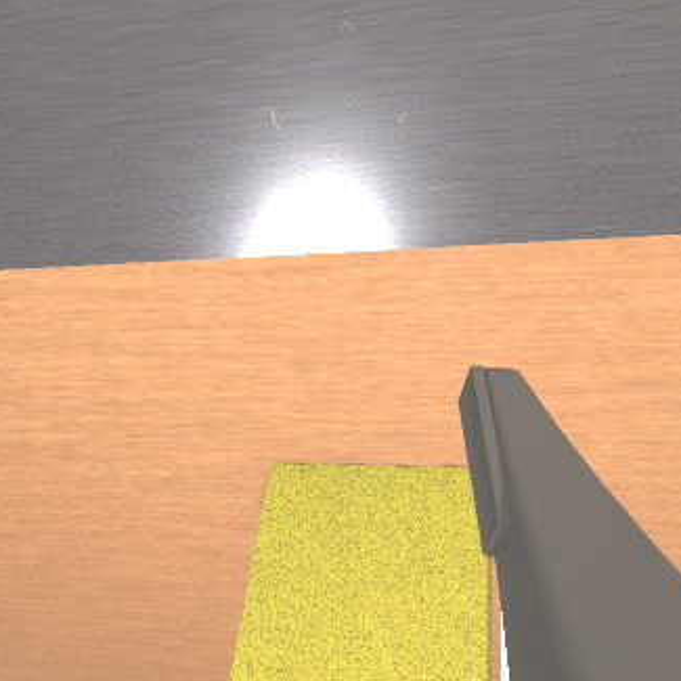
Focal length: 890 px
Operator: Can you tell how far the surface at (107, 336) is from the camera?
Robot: Approximately 189.4 cm.
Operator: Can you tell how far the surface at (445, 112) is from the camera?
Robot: Approximately 41.2 cm.
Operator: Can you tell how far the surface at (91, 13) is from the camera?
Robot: Approximately 38.9 cm.
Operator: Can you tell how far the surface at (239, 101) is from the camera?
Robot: Approximately 41.8 cm.
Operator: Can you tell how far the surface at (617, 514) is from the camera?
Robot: Approximately 11.0 cm.
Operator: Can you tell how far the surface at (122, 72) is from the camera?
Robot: Approximately 41.2 cm.
